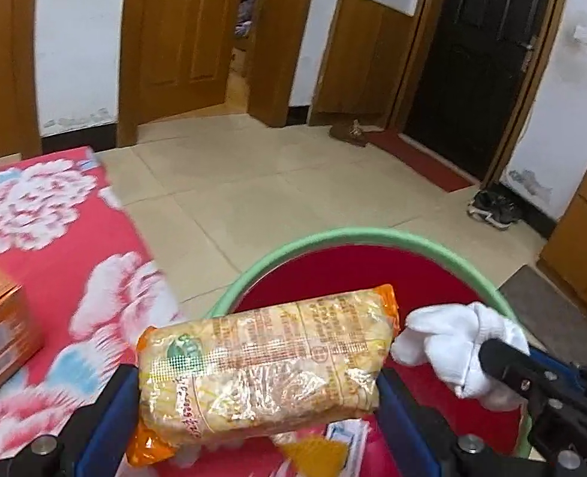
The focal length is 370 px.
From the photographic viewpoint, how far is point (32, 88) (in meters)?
1.076

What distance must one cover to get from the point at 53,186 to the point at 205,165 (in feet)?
4.245

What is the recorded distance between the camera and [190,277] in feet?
3.200

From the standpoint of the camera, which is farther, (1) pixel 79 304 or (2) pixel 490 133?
(2) pixel 490 133

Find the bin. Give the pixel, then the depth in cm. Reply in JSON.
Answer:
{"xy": [359, 240], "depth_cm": 30.5}

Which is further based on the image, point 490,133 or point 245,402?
point 490,133

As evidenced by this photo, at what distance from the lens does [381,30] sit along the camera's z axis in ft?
6.552

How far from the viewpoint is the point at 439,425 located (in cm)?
7.6

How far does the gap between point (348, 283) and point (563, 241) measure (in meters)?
1.560

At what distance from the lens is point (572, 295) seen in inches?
52.84

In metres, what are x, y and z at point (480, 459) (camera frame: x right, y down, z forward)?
(0.041, 0.045, 0.061)

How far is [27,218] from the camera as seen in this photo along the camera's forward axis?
0.218 metres

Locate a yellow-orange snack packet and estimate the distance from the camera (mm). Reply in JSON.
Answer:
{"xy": [263, 366], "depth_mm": 102}

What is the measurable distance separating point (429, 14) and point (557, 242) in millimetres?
1674

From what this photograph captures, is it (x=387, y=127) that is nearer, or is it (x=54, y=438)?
(x=54, y=438)

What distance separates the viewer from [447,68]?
7.117 ft

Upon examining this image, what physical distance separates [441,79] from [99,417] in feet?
8.754

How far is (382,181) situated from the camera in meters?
1.766

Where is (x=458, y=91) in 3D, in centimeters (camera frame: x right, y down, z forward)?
(111.3, -99.3, 216.0)
